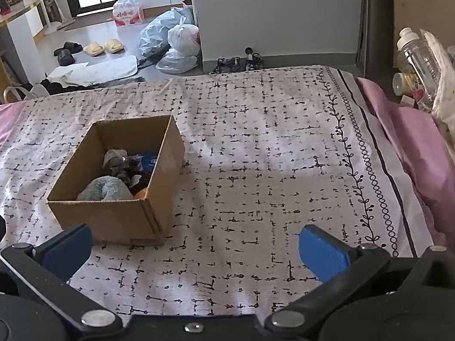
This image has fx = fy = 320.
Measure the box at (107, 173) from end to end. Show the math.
Actual size ≈ 18.0 cm
Edge pixels: (65, 165), (178, 187)
Size in the image = √((178 − 65)² + (187 − 165)²) = 115 px
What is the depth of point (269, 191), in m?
0.512
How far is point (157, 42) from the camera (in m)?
1.859
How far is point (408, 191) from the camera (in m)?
0.433
